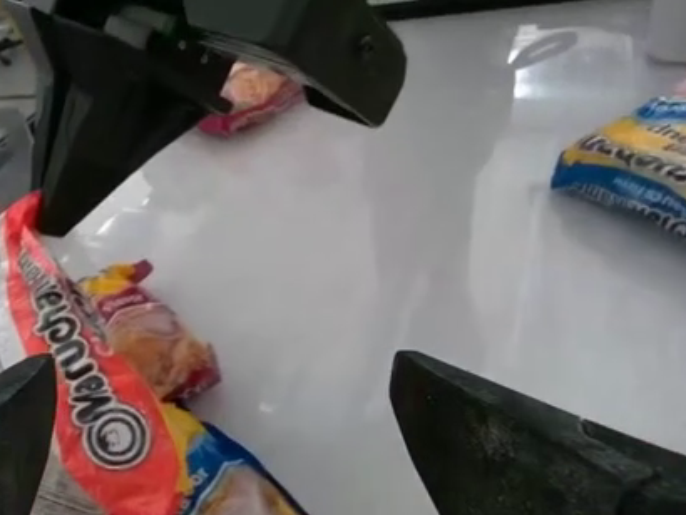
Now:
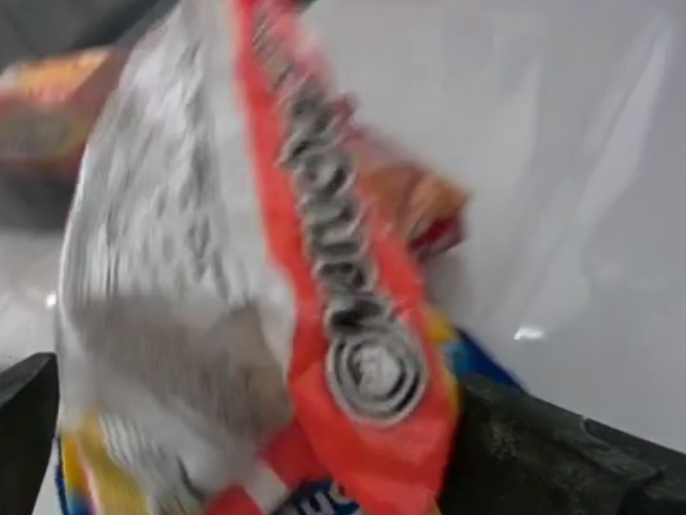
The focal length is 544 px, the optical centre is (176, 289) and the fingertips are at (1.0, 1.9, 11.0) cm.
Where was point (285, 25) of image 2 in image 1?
[37, 255]
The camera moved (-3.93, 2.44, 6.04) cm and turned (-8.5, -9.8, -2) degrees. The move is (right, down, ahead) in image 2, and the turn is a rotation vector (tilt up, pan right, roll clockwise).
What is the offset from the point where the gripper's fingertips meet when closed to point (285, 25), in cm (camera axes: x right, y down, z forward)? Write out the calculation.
Same point in image 1: (37, 255)
Lens distortion: small
Corrected for the turn = (37, 255) rotated by (8.5, 9.8, 2) degrees = (134, 171)
Parallax in x = 134 - 285 = -151 px
Pixels from centre = 134 - 176 = -42 px
Depth = (focal length * move right - pixels from centre * move ahead) / parallax = (544 * (-3.93) - (-42) * 6.04) / (-151) = (-2137.92 - (-253.68)) / (-151) = -1884.24 / (-151) = 12.5 cm
Right of the camera = (x - centre x) * depth / focal length = (285 - 176) * 12.5 / 544 = 2.5 cm
Down from the camera = (y - centre y) * depth / focal length = (25 - 289) * 12.5 / 544 = -6.1 cm
From the fingertips = (right, down, depth) - fingertips = (2.5, -6.1, 12.5) - (1.0, 1.9, 11.0) = (1.5, -8.0, 1.5) cm
If I closed now, would that point be between the fingertips? no
